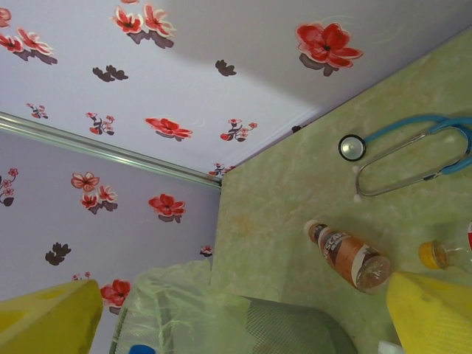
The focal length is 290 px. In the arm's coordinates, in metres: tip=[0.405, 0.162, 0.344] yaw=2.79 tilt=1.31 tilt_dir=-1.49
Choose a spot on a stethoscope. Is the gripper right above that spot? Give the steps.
Stethoscope: at (352, 148)
Going straight down, the gripper lands: right of the image
Error right in the image ≈ -0.120 m
Error up in the image ≈ 0.290 m
Image right, in the arm's axes = (cos(yaw), sin(yaw)) = (cos(2.79), sin(2.79)) = (-0.939, 0.344)
Image up, in the arm's axes = (-sin(yaw), cos(yaw)) = (-0.344, -0.939)
Move = error right · image right + error up · image up = -0.120 · (-0.939, 0.344) + 0.290 · (-0.344, -0.939) = (0.013, -0.314) m
Goal = tip + move = (0.405, 0.162) + (0.013, -0.314) = (0.418, -0.152) m
Length of the move = √(0.013² + (-0.314)²) = 0.314 m
Lined up (within 0.02 m)? 0.314 ≥ 0.02, so no
